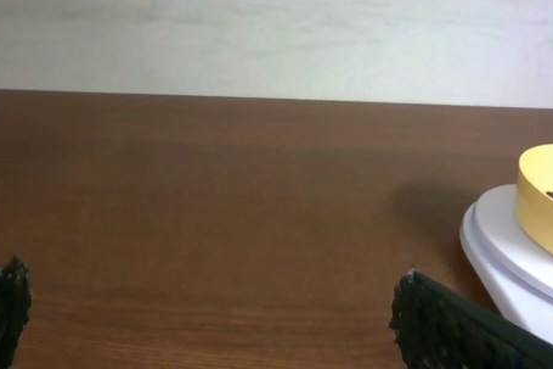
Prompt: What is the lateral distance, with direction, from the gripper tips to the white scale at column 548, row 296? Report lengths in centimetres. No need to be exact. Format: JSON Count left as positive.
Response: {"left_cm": -23}

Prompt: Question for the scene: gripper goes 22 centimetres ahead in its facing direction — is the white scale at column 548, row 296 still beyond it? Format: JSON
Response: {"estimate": false}

